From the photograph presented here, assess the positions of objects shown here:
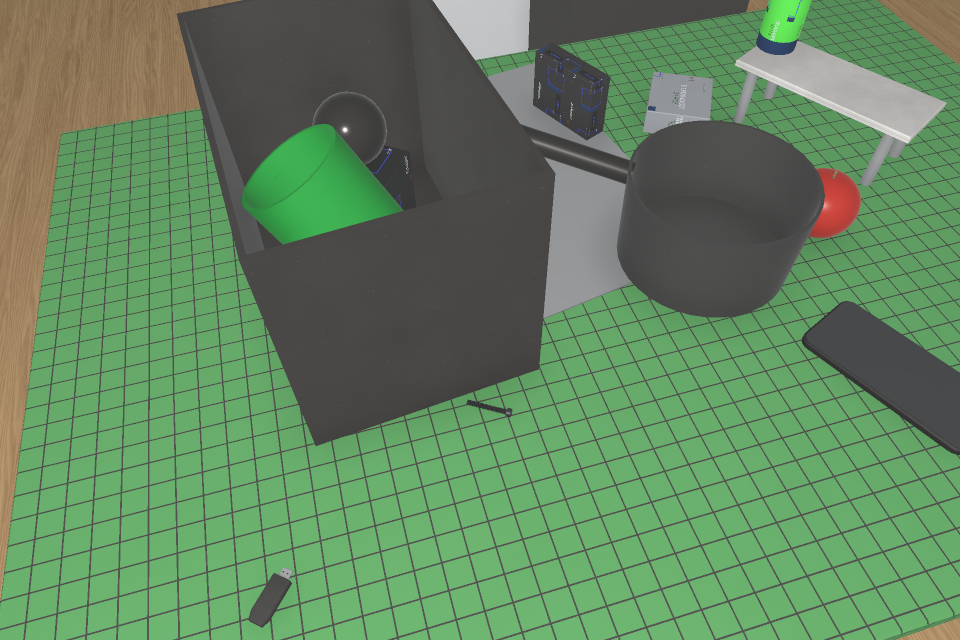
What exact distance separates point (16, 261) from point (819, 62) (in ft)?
5.327

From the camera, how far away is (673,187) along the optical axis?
742 mm

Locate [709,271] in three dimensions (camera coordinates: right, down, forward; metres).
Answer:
(0.196, -0.041, 0.608)

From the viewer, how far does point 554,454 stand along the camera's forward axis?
575 mm

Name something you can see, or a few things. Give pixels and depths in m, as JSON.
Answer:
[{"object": "plug", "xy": [270, 598], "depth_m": 0.501}]

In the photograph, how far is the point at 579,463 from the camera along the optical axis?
570 mm

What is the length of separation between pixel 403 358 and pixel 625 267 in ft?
0.856

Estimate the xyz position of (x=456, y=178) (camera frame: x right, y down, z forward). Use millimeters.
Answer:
(-22, -134, 676)

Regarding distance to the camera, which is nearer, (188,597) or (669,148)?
(188,597)

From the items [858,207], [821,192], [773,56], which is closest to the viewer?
[821,192]

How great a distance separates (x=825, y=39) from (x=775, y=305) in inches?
19.27

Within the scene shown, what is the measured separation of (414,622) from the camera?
49.7 centimetres

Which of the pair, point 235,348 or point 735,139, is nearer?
point 235,348

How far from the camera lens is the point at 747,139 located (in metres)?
0.686

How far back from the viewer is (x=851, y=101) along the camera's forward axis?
73.8cm

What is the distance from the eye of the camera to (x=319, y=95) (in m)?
0.681

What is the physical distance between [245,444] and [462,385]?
0.185 m

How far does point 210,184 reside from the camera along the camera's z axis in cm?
78.7
